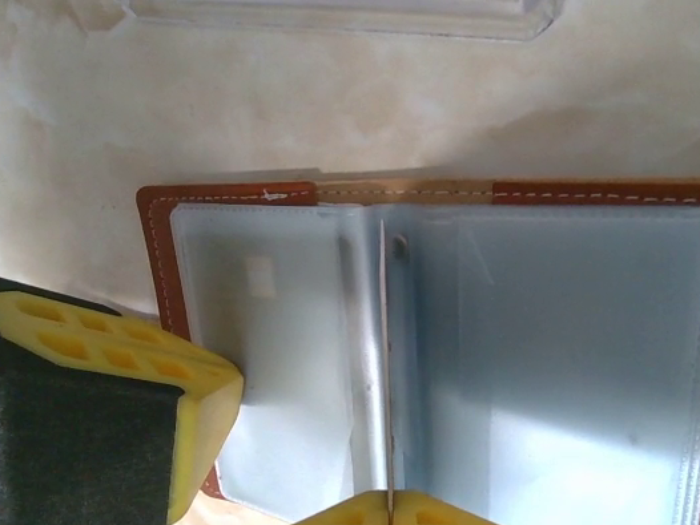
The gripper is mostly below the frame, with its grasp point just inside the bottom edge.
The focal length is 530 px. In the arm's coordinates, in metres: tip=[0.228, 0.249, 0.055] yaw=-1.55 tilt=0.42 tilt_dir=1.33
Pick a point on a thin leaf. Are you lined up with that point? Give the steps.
Thin leaf: pixel (389, 340)
Where the gripper would land: (453, 420)
Gap right in the picture ≈ -0.016 m
Gap up in the picture ≈ 0.018 m
Picture right, in the arm's axes = (cos(yaw), sin(yaw)) = (cos(-1.55), sin(-1.55)) = (0.021, -1.000)
Picture up, in the arm's axes = (-sin(yaw), cos(yaw)) = (1.000, 0.021)
Move = gap right * picture right + gap up * picture up = -0.016 * (0.021, -1.000) + 0.018 * (1.000, 0.021) = (0.018, 0.016) m
New position = tip + move = (0.228, 0.249) + (0.018, 0.016) = (0.246, 0.265) m
Distance to move = sqrt(0.018^2 + 0.016^2) = 0.024 m
Lined up (within 0.02 m)? 0.024 >= 0.02, so no
